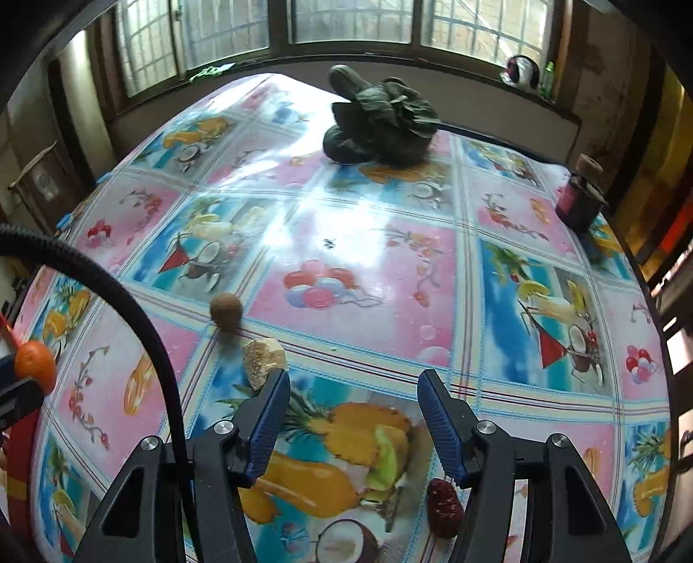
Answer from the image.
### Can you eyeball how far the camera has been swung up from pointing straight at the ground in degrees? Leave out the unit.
39

